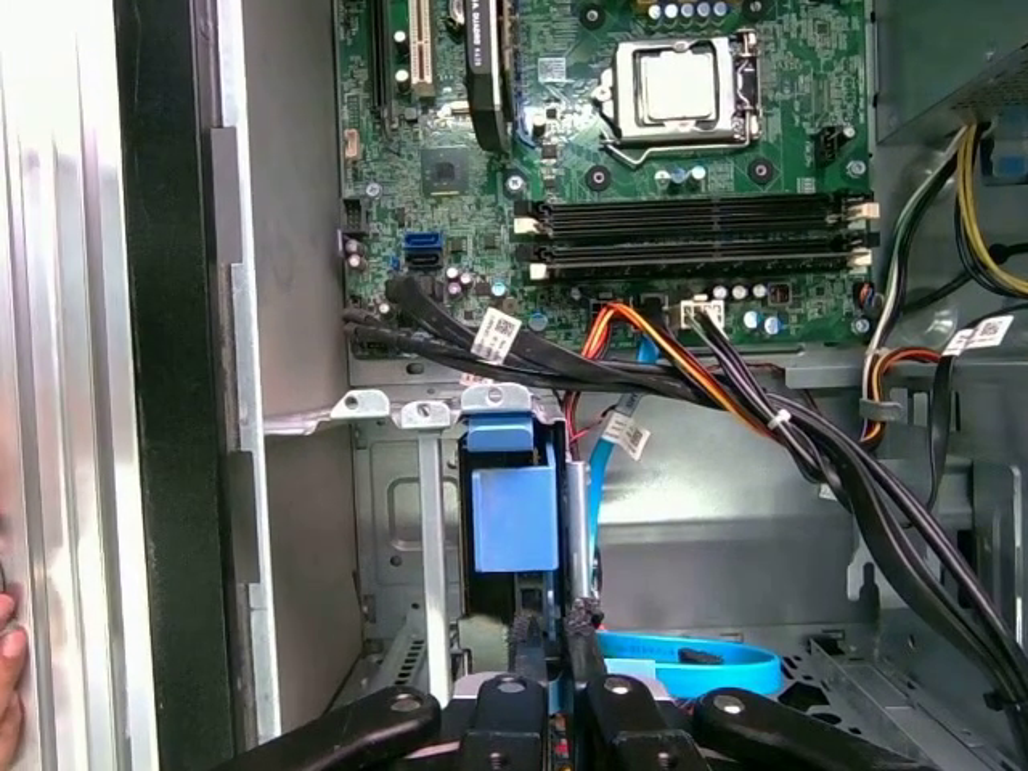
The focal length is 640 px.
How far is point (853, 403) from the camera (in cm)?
30.5
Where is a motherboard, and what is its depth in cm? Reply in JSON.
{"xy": [554, 159], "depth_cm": 29.5}
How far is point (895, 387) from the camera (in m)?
0.271
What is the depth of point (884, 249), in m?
0.297
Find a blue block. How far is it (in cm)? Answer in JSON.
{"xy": [511, 498], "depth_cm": 15.9}
